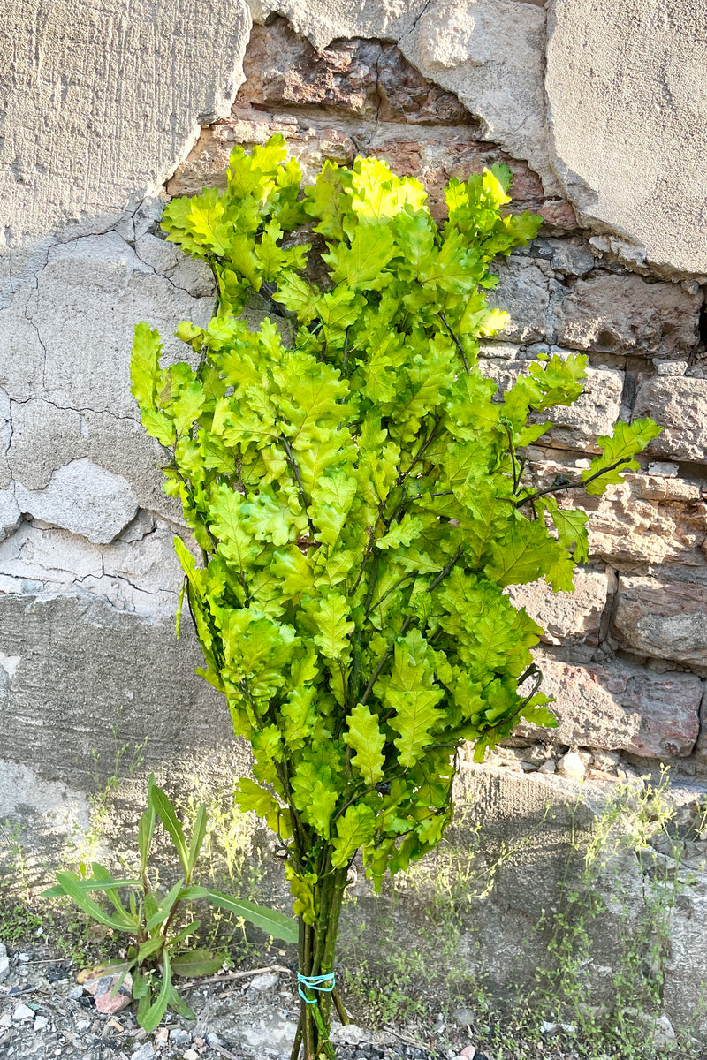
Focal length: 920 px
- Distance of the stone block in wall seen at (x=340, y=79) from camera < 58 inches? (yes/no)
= Yes
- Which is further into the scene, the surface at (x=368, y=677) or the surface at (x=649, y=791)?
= surface at (x=649, y=791)
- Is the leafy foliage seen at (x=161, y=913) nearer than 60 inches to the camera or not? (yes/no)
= Yes
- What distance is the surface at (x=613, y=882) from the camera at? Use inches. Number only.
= 30.8
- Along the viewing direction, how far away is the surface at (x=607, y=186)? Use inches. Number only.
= 29.7
